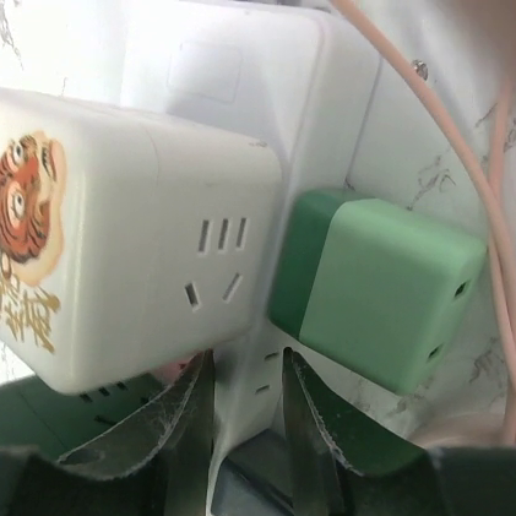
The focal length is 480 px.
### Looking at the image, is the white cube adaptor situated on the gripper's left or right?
left

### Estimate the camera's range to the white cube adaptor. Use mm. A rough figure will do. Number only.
88

